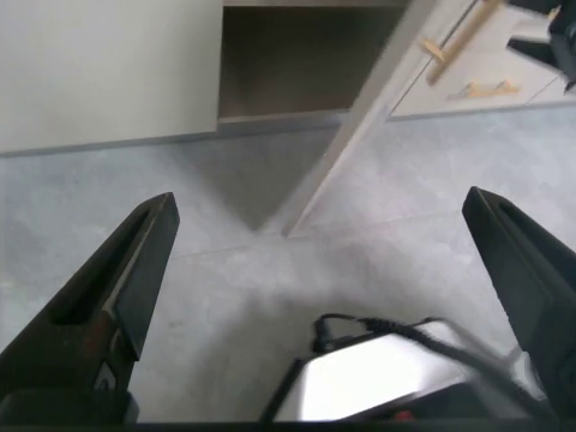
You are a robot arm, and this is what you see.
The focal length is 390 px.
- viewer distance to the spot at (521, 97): 91.9 centimeters
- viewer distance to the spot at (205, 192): 80.2 centimeters
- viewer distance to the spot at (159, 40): 48.8 centimeters
